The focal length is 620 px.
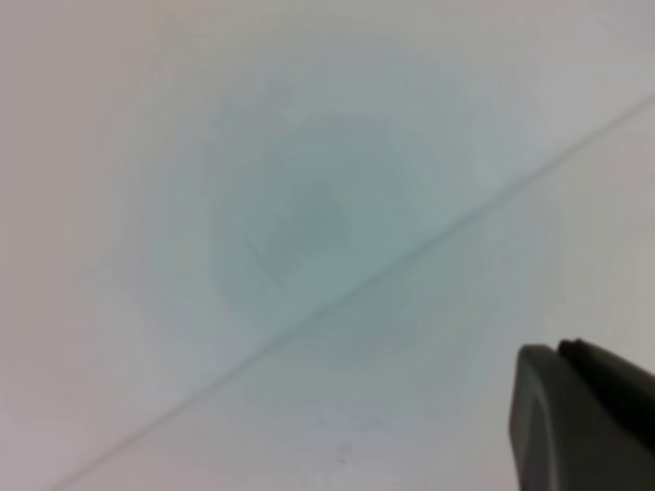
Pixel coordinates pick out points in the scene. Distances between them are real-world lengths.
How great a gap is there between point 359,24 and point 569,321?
320mm

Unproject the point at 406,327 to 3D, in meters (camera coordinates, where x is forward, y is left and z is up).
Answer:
(0.632, -0.092, -0.065)

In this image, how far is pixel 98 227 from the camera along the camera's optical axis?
0.588 m

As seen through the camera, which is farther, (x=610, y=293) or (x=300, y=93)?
(x=300, y=93)

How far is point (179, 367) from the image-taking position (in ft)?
2.171

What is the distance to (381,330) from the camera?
659mm

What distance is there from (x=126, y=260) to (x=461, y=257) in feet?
1.145

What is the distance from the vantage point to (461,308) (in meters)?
0.598

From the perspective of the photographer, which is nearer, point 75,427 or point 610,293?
point 610,293

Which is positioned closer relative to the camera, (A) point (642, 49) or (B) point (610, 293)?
(B) point (610, 293)

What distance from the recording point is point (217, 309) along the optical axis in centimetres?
65.1

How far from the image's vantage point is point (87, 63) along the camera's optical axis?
1.753 feet

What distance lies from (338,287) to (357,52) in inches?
9.64

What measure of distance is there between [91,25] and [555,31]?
1.436ft

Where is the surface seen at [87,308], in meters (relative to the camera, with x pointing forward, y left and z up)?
(0.614, 0.224, -0.044)

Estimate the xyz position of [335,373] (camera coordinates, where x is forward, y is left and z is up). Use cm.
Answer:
(64.9, -2.0, -11.5)

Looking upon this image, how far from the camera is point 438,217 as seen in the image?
2.232 ft

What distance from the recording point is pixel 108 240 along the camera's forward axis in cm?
59.5

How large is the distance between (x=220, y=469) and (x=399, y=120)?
38.0 centimetres

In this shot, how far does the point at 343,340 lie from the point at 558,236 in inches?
9.84

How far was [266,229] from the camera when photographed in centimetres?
63.2
